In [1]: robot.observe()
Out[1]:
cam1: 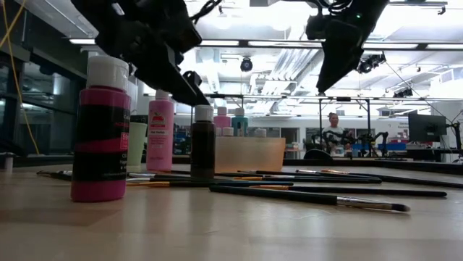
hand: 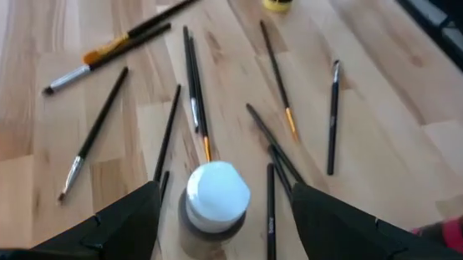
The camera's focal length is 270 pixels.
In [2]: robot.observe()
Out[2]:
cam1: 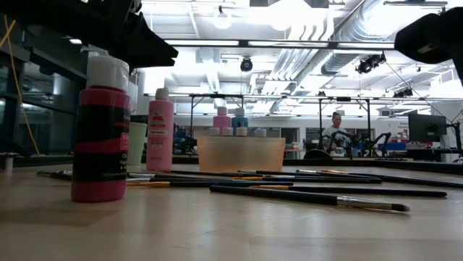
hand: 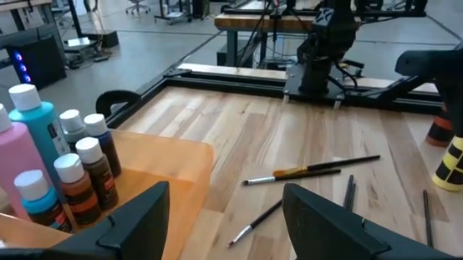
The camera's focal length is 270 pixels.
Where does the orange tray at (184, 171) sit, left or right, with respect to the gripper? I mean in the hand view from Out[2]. left
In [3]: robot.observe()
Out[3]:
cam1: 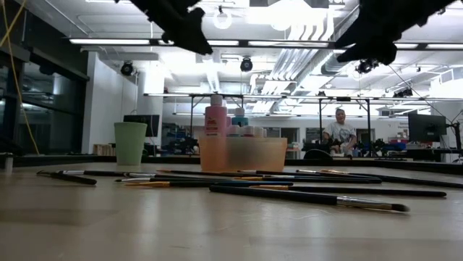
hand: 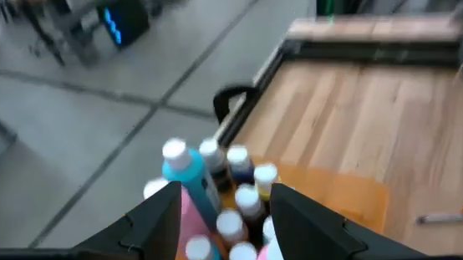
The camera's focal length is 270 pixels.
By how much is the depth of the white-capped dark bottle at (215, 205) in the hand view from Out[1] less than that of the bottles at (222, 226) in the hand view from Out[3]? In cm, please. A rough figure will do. 17 cm
